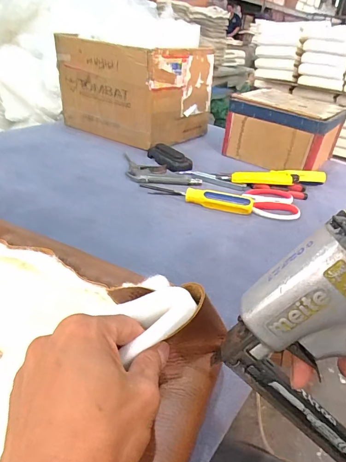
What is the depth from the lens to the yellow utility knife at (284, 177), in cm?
66.2
